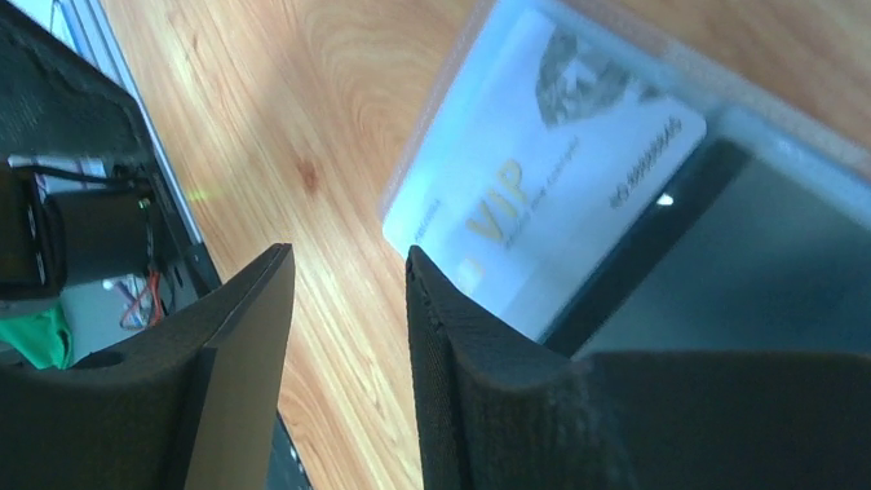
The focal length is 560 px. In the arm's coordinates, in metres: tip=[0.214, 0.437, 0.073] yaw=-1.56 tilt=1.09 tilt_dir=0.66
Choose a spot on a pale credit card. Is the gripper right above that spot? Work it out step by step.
Pale credit card: pixel (518, 204)
Going straight down, the gripper lands at: (447, 237)
Error right in the picture ~ 0.026 m
Error up in the picture ~ 0.013 m
Picture right, in the arm's axes = (cos(yaw), sin(yaw)) = (cos(-1.56), sin(-1.56)) = (0.011, -1.000)
Picture up, in the arm's axes = (-sin(yaw), cos(yaw)) = (1.000, 0.011)
Move = error right * picture right + error up * picture up = 0.026 * (0.011, -1.000) + 0.013 * (1.000, 0.011) = (0.013, -0.026) m
Target = tip + move = (0.214, 0.437) + (0.013, -0.026) = (0.227, 0.411) m
Length of the move = sqrt(0.013**2 + (-0.026)**2) = 0.029 m
Lined up (within 0.02 m)? 0.029 >= 0.02, so no
